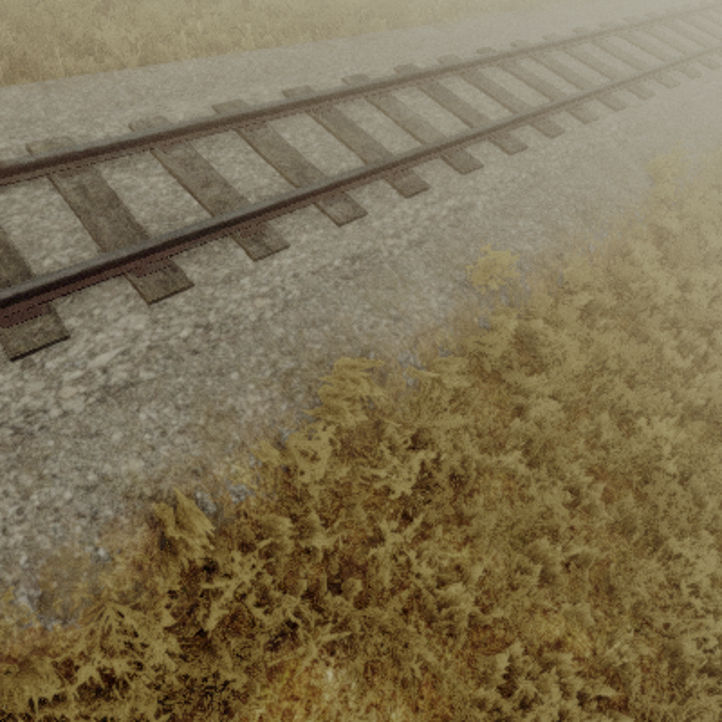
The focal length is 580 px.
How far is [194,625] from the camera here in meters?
4.31

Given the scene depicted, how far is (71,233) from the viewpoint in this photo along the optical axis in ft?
17.6

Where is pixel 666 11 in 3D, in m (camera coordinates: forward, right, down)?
(13.98, 8.20, -9.36)

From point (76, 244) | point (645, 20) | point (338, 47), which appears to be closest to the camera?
point (76, 244)

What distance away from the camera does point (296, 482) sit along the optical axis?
16.0 ft

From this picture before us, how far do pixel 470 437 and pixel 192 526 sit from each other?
2682mm

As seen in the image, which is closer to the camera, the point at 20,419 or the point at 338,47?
the point at 20,419

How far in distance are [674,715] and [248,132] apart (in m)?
6.88

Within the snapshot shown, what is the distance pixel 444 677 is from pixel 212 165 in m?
5.36

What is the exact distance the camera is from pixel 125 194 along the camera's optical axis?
5.80 m

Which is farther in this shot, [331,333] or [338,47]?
[338,47]

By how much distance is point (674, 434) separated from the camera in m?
5.84

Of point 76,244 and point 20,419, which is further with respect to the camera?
point 76,244

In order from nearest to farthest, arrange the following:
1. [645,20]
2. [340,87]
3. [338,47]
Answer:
[340,87] < [338,47] < [645,20]

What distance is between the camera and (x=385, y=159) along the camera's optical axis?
672cm

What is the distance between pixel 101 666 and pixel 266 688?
1.14m

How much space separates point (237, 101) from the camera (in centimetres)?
710

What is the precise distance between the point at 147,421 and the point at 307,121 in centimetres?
455

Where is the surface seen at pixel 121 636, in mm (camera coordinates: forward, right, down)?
(3939, -1475, 1672)

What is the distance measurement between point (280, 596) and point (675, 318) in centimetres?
598

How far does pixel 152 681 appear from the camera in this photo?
402cm

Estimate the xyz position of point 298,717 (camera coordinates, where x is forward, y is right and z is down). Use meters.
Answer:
(4.27, -0.40, 2.35)

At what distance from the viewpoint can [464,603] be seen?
467 cm
